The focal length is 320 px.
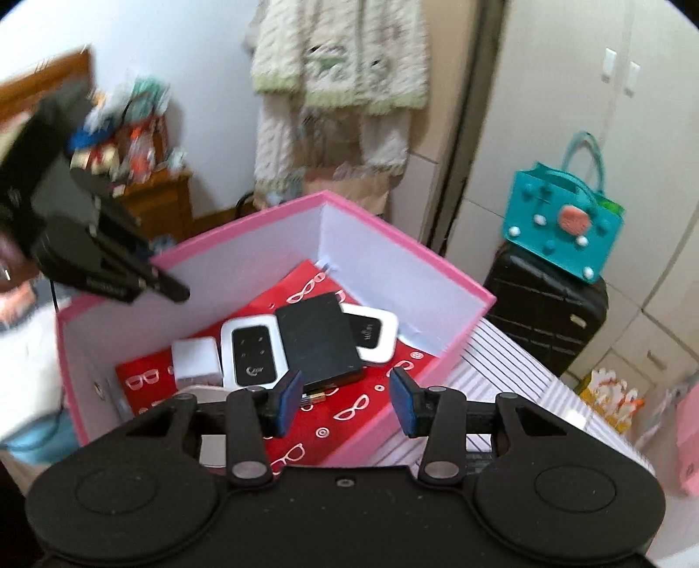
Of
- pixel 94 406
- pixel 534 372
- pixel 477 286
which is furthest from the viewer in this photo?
pixel 534 372

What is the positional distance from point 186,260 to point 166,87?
1196 mm

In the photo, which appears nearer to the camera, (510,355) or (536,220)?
(510,355)

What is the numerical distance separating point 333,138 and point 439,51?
0.634m

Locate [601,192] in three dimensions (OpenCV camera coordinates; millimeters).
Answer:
(715, -306, 655)

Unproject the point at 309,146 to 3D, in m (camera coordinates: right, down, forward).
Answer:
(-0.164, -0.727, 1.388)

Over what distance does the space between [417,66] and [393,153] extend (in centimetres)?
37.4

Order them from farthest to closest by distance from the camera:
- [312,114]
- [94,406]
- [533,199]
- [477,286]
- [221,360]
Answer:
[312,114], [533,199], [221,360], [477,286], [94,406]

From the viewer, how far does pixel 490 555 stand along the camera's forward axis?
1.36 inches

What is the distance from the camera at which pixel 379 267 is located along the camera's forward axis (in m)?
0.321

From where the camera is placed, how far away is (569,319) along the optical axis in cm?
70.2

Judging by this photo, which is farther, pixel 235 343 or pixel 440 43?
pixel 440 43

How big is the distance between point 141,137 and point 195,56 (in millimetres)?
468

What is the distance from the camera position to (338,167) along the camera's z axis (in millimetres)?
1170

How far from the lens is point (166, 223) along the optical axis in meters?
1.014

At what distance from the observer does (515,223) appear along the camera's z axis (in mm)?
747

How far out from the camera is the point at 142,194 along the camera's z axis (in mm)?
891

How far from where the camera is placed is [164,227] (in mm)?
1020

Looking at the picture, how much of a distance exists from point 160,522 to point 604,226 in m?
0.873

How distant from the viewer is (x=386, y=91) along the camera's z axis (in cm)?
89.7

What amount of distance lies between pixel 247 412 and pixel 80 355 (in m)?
0.226

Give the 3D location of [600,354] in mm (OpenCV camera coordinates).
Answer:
(892, 181, 867)
